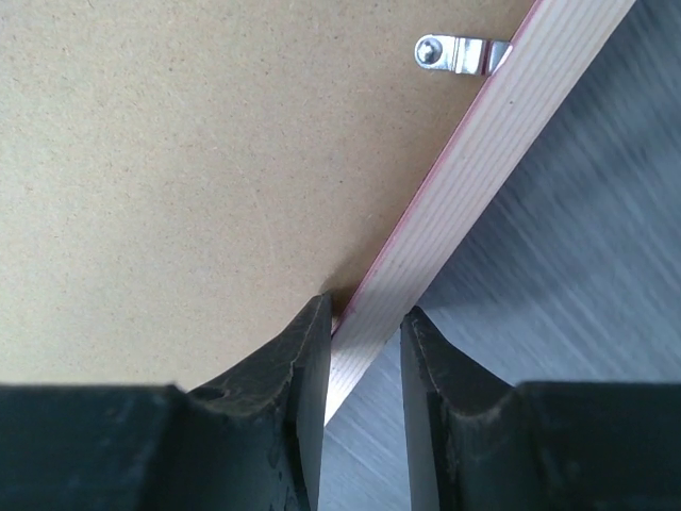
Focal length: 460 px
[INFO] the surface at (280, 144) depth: 13.4 cm
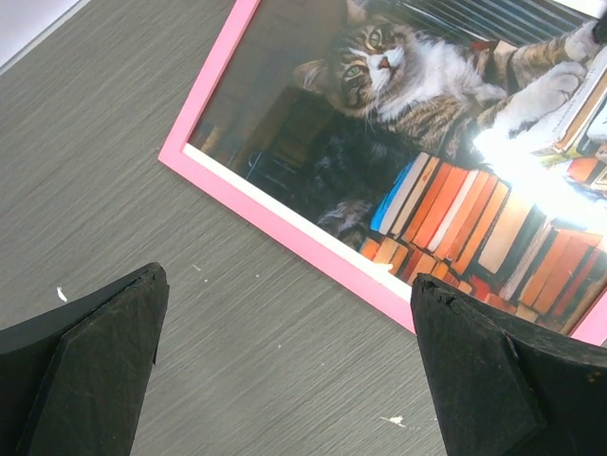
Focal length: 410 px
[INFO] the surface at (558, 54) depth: 36.0 cm
